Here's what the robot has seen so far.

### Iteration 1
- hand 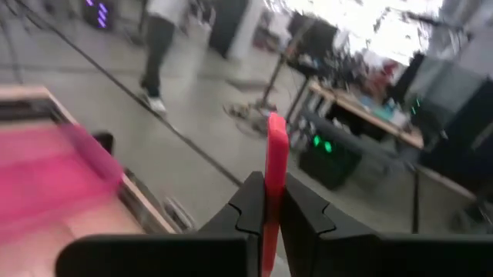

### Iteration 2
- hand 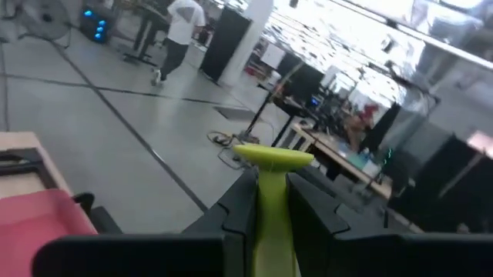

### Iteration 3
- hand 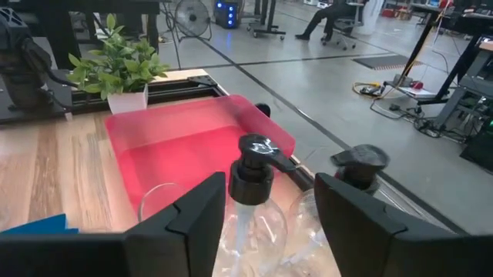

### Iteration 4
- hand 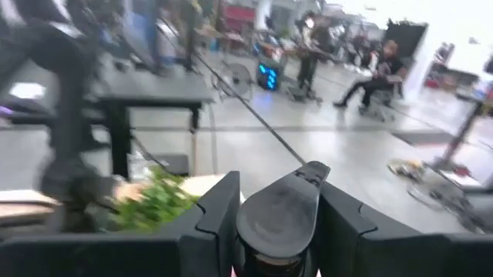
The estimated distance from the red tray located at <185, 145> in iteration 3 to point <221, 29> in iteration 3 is 4.73 metres.
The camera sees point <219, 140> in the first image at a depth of 2.94 metres.
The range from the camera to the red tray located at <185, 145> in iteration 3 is 0.47 metres.
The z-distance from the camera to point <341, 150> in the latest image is 3.17 metres.
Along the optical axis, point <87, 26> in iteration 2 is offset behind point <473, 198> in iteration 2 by 1.11 metres.
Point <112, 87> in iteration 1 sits 3.05 metres from the camera.
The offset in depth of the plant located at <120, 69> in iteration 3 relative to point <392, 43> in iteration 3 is -4.62 metres.
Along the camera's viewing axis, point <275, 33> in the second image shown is 4.52 metres out.
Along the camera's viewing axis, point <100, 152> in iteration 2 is 2.34 metres out.
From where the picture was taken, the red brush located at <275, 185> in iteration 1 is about 0.09 metres away.
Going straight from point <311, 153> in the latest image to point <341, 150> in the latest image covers 0.49 metres.
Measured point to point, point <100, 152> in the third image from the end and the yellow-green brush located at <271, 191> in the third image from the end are 2.63 metres apart.
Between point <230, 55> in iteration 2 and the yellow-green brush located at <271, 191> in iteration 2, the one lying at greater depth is point <230, 55> in iteration 2.
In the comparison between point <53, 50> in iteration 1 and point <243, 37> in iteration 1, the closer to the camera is point <53, 50> in iteration 1.
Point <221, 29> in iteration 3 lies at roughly 4.70 metres from the camera.
